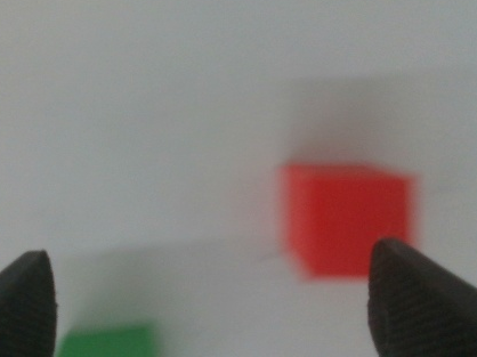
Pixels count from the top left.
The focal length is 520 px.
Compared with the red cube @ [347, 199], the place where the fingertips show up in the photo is lower.
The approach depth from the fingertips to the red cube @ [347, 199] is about 9 cm.
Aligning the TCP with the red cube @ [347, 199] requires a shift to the right.
